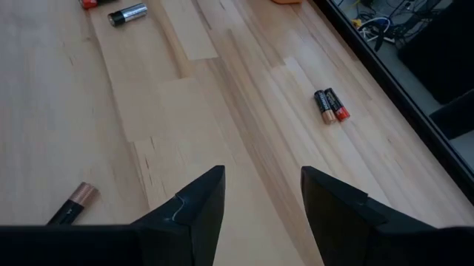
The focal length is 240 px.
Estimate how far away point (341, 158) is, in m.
0.296
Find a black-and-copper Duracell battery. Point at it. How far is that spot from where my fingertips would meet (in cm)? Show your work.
Where the fingertips would meet: pixel (262, 175), depth ≈ 10.9 cm
Black-and-copper Duracell battery: pixel (71, 209), depth ≈ 17.9 cm
Forward = object depth - fingertip depth = 17.9 - 10.9 = 7.0 cm
Right of the fingertips ≈ -13.7 cm
Down from the fingertips ≈ 3.8 cm
Total distance = sqrt(forward^2 + right^2 + down^2) = sqrt(7.0^2 + (-13.7)^2 + 3.8^2) = 15.8 cm
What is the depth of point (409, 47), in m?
2.058
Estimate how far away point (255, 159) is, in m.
0.261
